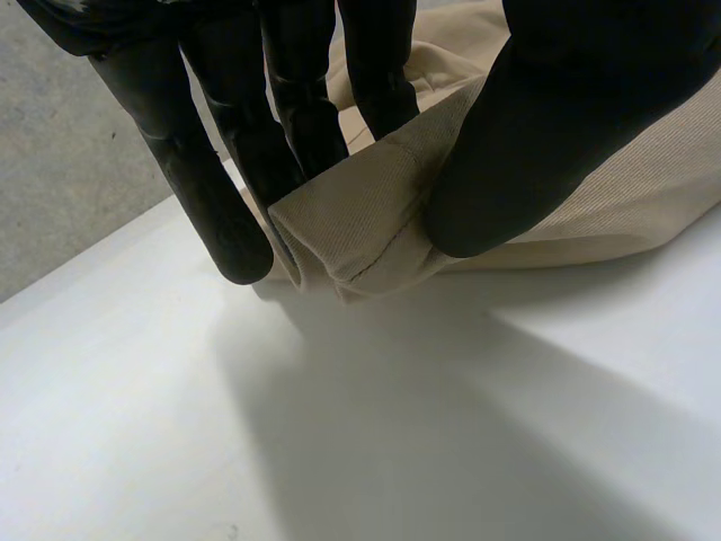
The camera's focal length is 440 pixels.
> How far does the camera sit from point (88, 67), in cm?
Around 52.9cm.
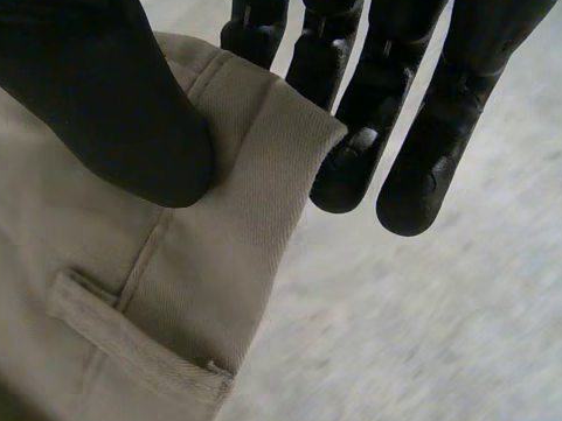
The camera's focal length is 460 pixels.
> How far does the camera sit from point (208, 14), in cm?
Around 88.5cm.
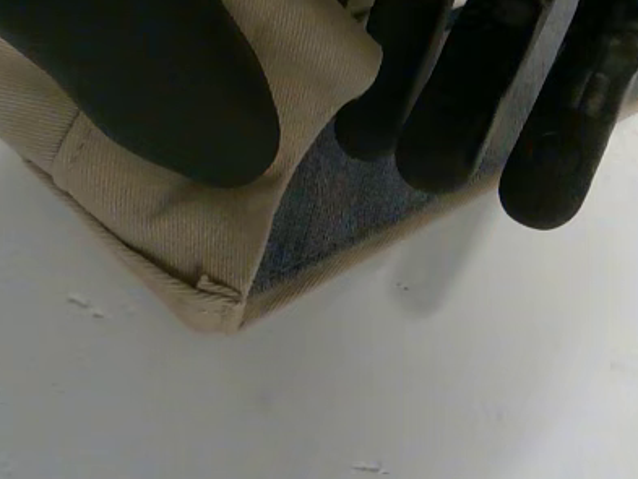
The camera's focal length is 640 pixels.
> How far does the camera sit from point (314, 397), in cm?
Around 13.4cm.
